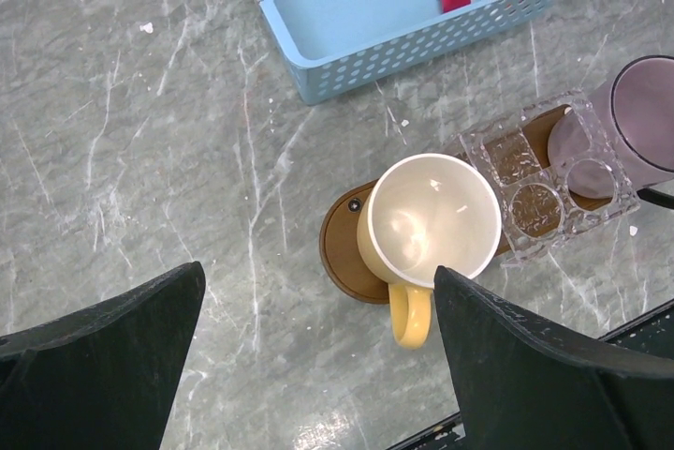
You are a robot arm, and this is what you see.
the purple mug L-R distance from jaws: right by 26.7 cm
the light-blue perforated plastic basket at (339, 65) sideways correction: right by 0.8 cm
the purple mug forward separation from the gripper tips along the tool axis: 19.7 cm
